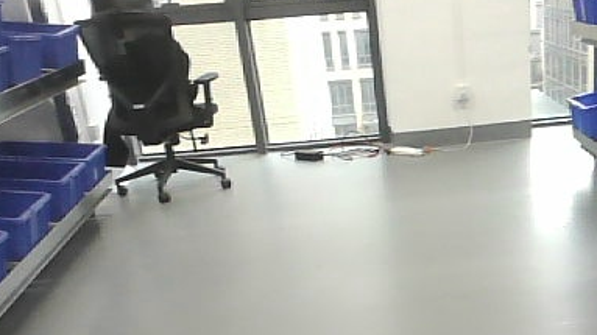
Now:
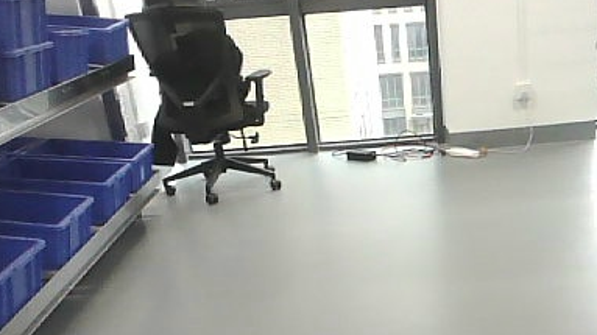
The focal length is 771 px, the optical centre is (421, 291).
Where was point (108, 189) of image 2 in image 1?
[63, 186]
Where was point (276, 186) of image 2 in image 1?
[227, 184]
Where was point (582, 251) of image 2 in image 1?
[514, 237]
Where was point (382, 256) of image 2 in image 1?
[330, 246]
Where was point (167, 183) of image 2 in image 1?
[119, 183]
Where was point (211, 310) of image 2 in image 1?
[167, 298]
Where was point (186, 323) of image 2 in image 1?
[144, 309]
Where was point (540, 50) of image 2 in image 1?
[476, 54]
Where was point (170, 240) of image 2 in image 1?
[125, 237]
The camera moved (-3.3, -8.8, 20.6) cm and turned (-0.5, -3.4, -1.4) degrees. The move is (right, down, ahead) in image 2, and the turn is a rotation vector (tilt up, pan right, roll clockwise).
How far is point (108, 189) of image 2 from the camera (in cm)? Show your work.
Match in image 1: (63, 186)
Lens distortion: small
Without the rotation = (63, 186) rotated by (0.5, 3.4, 1.4) degrees = (119, 174)
Disparity in y = 174 - 189 = -15 px
Pixels from centre = 174 - 291 = -117 px
Depth = (focal length × move down - pixels from centre × move ahead) / disparity = (771 × (-8.8) - (-117) × 20.6) / (-15) = (-6784.8 - (-2410.2)) / (-15) = -4374.6 / (-15) = 291.6 cm
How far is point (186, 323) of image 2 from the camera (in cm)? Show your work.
Match in image 1: (144, 309)
Lens distortion: small
Without the rotation = (144, 309) rotated by (0.5, 3.4, 1.4) degrees = (194, 296)
Disparity in y = 296 - 323 = -27 px
Pixels from centre = 296 - 291 = 5 px
Depth = (focal length × move down - pixels from centre × move ahead) / disparity = (771 × (-8.8) - 5 × 20.6) / (-27) = (-6784.8 - 103) / (-27) = -6887.8 / (-27) = 255.1 cm
